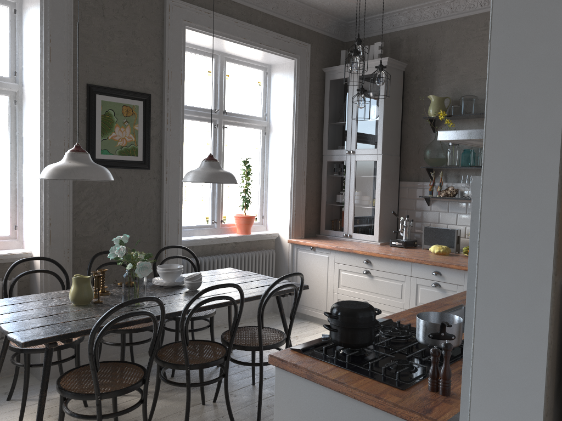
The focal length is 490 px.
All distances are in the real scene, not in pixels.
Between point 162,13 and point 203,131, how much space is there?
513cm

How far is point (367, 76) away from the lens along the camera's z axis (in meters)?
5.07

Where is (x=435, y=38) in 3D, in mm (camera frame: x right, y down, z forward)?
(1363, -1763, 4964)

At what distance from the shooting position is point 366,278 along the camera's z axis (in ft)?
15.0

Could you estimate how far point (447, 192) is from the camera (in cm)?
473

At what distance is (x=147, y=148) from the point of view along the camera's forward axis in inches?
157

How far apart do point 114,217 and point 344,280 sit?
2198 mm

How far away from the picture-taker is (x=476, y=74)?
4.68 meters

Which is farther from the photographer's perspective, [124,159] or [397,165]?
[397,165]

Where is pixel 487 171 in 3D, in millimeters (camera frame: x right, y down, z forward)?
(444, -94, 1162)

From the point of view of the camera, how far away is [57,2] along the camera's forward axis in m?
3.40

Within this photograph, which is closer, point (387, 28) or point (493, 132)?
point (493, 132)

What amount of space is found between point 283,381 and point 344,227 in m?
3.64

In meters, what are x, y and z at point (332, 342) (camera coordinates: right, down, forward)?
(0.12, 0.52, 1.89)

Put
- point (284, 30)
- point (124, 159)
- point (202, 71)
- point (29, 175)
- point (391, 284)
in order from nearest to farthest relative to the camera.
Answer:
point (29, 175)
point (124, 159)
point (391, 284)
point (284, 30)
point (202, 71)

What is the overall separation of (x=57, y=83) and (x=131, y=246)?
135 centimetres

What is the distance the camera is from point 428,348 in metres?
1.88

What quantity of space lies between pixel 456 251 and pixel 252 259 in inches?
80.8

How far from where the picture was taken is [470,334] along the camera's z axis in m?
1.25

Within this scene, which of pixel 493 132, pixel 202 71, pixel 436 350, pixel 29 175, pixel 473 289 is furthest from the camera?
pixel 202 71

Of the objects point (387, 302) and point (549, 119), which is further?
point (387, 302)

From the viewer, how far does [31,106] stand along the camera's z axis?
350cm

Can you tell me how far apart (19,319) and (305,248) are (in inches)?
118
